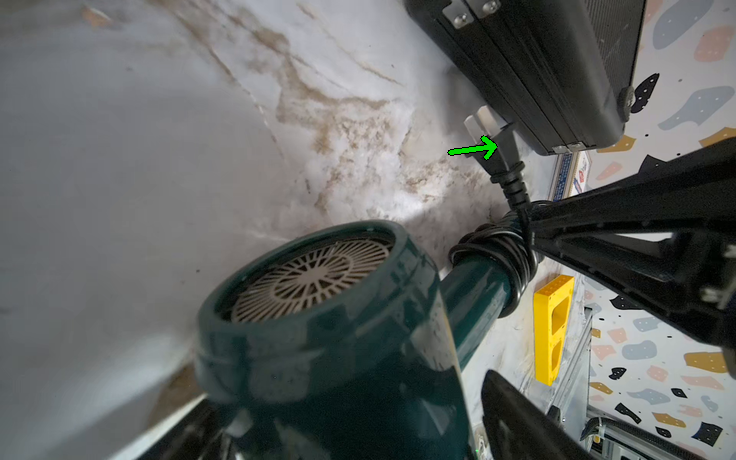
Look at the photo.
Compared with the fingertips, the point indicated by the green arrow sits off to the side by 6.8 cm right.
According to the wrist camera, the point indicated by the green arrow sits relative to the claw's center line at 6.7 cm up.
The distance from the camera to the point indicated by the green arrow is 13.5 cm.
